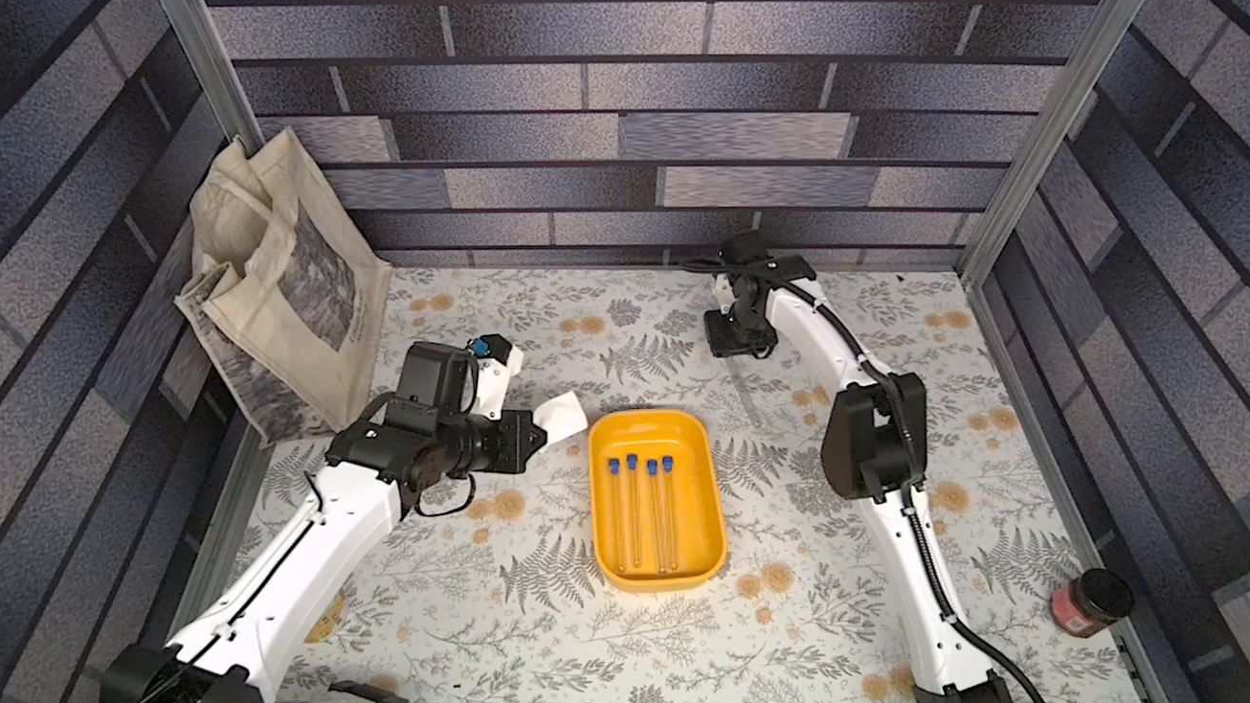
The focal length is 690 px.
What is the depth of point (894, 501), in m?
0.715
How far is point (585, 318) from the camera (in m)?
1.171
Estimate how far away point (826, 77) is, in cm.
100.6
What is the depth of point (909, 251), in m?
1.263
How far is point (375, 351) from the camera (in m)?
1.120
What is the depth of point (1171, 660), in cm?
82.9
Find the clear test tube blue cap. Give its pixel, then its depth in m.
(613, 464), 0.988 m
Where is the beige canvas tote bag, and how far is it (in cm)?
(286, 298), 92.3 cm
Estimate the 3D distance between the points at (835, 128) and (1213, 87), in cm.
43.9
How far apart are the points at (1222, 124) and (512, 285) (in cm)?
96.5
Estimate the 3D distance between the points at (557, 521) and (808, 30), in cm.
75.2
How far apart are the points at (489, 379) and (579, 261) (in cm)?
55.7
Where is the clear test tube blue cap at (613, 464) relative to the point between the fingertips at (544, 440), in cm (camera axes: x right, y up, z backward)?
8.5, -5.9, -16.5
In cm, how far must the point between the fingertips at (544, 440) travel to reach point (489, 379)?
11.8
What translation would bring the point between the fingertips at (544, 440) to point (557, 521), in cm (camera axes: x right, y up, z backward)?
0.8, -12.7, -11.3
